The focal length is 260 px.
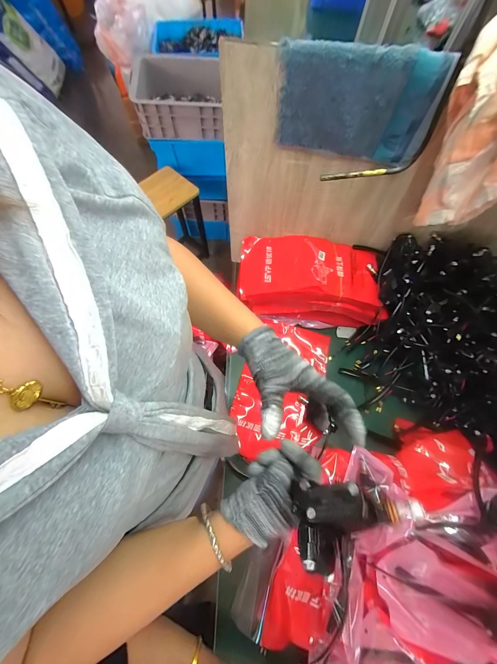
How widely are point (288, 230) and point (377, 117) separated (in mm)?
266

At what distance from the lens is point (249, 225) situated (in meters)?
0.616

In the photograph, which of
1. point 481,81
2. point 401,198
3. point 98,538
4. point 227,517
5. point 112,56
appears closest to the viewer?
point 98,538

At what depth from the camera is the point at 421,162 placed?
447 mm

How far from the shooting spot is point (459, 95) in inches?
13.49

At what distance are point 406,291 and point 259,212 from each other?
0.385 m

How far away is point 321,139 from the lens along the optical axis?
1.412 ft

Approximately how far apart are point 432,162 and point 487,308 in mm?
342

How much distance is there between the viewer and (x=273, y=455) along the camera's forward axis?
0.306m

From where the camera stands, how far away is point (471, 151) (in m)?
0.384

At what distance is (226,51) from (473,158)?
15.37 inches

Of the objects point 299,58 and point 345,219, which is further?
point 345,219

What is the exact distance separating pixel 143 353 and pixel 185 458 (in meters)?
0.173

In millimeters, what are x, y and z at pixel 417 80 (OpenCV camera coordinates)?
(227, -337, 344)

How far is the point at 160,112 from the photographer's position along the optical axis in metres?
1.022

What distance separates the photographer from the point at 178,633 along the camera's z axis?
0.419 metres

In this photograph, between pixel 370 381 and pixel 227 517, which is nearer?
pixel 227 517

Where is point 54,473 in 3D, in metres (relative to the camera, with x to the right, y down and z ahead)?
(-0.109, 0.079, 0.144)

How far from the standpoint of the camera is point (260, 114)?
39.8cm

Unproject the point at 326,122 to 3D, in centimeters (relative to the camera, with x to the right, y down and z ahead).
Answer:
(12.4, -33.2, 40.6)

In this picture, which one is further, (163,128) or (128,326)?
(163,128)

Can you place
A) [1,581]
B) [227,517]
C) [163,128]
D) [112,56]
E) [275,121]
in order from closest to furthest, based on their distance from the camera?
[1,581] < [227,517] < [275,121] < [163,128] < [112,56]

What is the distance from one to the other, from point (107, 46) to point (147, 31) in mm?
251
